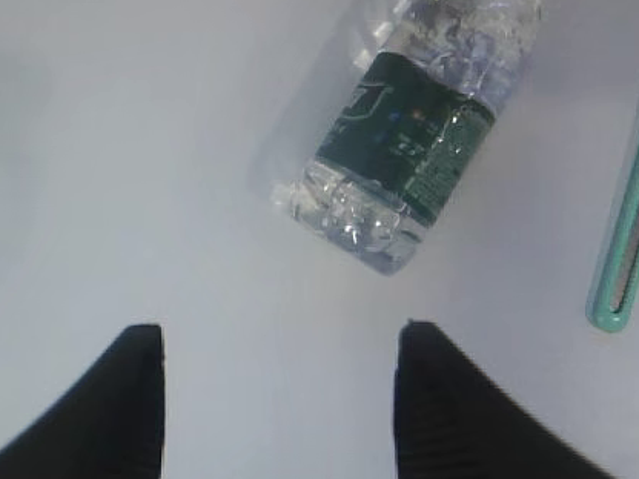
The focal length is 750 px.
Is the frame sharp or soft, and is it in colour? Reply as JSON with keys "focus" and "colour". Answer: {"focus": "soft", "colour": true}
What's the range from the camera to the point at (598,327)? Answer: About 37.7cm.
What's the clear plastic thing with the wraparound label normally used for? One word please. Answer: Drinking
Find the depth of the point at (218,181). Answer: About 36.4cm.
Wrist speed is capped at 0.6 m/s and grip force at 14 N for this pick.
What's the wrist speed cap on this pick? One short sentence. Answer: The wrist speed is capped at 0.6 m/s.
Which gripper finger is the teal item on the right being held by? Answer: Neither, it's lying on the surface.
Is the spot at (638,204) less than 21cm away from where the picture was taken? Answer: No.
Report the depth value at the point at (381,379). Answer: About 37.2cm.
